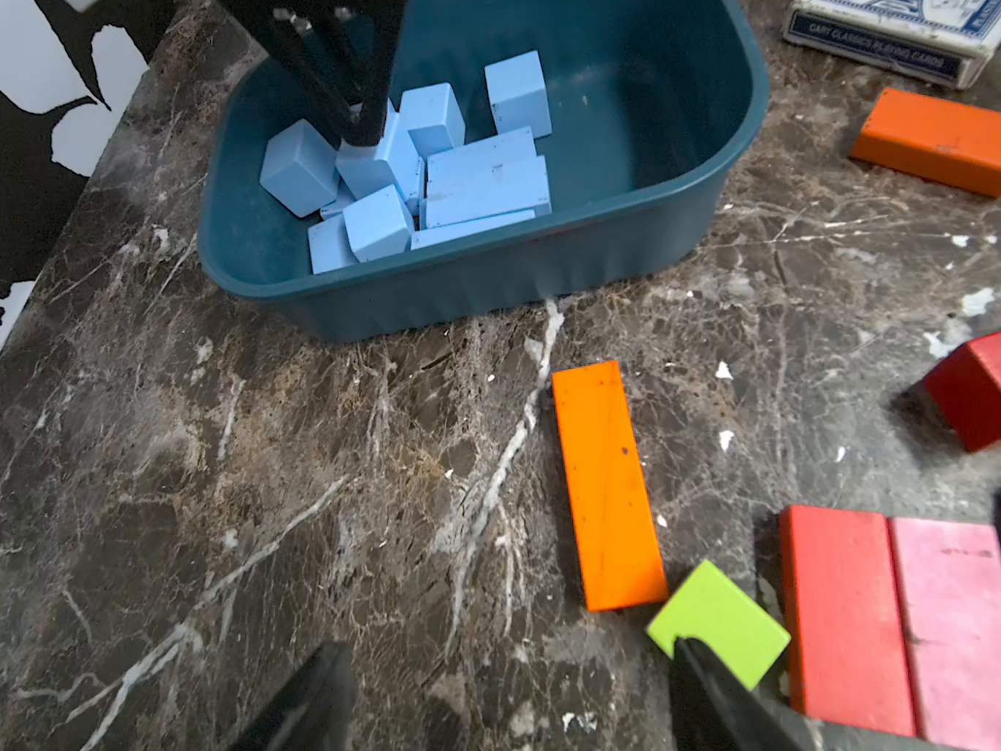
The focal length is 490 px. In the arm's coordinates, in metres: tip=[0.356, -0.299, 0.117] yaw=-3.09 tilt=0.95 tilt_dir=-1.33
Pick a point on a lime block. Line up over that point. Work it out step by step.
Lime block: pixel (720, 625)
Where the gripper would land: (572, 648)
Error right in the picture ≈ 0.049 m
Error up in the picture ≈ 0.005 m
Picture right, in the arm's axes = (cos(yaw), sin(yaw)) = (cos(-3.09), sin(-3.09)) = (-0.999, -0.052)
Picture up, in the arm's axes = (-sin(yaw), cos(yaw)) = (0.052, -0.999)
Move = error right · picture right + error up · picture up = 0.049 · (-0.999, -0.052) + 0.005 · (0.052, -0.999) = (-0.049, -0.008) m
Goal = tip + move = (0.356, -0.299) + (-0.049, -0.008) = (0.307, -0.307) m
Distance to move = √((-0.049)² + (-0.008)²) = 0.050 m
Lined up before moving (within 0.02 m)? 0.050 ≥ 0.02, so no
